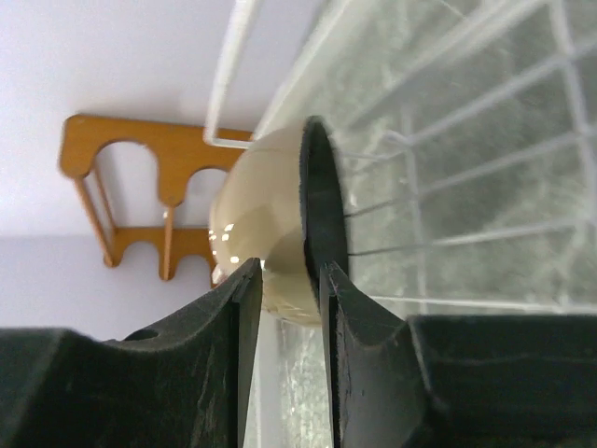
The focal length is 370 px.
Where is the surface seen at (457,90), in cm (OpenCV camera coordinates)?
(9.3, -8.0, 22.3)

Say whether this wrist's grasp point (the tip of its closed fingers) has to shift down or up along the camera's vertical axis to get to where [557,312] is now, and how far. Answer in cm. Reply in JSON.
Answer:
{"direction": "down", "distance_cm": 2.4}

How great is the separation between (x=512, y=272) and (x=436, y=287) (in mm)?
59

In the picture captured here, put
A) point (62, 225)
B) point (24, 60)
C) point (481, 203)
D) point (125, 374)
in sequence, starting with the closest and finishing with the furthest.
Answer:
point (125, 374)
point (481, 203)
point (24, 60)
point (62, 225)

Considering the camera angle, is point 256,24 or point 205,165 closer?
point 256,24

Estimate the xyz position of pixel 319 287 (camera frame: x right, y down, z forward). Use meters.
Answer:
(0.006, 0.027, 0.149)

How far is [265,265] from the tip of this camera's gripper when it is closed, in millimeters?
19

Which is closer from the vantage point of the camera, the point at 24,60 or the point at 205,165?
the point at 24,60

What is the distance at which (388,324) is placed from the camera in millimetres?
80

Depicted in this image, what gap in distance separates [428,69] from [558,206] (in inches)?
5.15

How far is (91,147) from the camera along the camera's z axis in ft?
1.81

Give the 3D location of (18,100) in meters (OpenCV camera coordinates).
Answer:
(-0.403, -0.170, 0.509)

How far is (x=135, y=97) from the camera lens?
1.769 ft

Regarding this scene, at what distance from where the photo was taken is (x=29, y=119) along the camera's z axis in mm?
547

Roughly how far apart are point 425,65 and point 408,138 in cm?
5.0

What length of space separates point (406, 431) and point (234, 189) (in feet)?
0.48

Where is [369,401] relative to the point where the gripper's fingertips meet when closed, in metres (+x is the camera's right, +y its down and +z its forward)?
(0.014, 0.012, -0.090)

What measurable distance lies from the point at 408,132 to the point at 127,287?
91.5cm

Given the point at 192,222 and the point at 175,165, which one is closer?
the point at 175,165

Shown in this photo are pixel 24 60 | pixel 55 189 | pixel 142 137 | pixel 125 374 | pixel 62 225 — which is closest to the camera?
pixel 125 374

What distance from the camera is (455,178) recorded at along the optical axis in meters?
0.22

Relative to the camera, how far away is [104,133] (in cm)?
56.4

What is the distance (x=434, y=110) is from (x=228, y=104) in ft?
1.37

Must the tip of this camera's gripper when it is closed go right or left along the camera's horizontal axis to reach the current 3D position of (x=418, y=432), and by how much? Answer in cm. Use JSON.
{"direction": "right", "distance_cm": 1.6}

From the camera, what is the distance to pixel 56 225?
89.2 cm

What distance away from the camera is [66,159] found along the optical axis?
532mm

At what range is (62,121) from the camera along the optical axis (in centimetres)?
56.4
